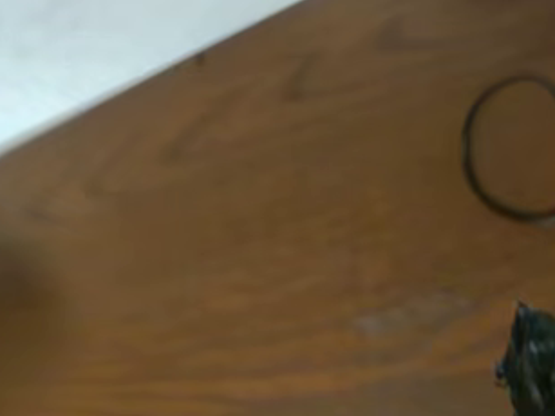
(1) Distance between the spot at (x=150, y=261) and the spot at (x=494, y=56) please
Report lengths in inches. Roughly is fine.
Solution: 13 in
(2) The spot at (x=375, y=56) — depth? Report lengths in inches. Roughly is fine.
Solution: 20 in
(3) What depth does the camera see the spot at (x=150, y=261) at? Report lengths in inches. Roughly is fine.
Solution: 22 in
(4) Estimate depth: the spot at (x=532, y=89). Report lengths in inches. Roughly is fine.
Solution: 18 in
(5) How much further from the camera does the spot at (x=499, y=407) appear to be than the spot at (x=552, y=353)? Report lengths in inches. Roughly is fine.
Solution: 12 in
